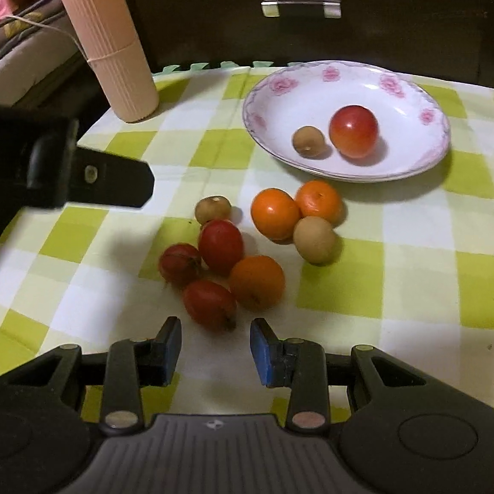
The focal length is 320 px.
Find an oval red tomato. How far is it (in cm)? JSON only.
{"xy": [210, 304], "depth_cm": 17.8}
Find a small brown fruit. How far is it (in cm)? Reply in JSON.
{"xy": [307, 140], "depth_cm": 23.0}
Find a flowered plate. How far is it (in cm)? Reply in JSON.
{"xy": [302, 94], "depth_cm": 28.1}
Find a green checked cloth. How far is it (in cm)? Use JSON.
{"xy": [442, 277], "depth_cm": 16.9}
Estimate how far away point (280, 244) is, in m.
0.213
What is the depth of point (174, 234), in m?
0.236
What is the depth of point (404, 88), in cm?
23.8
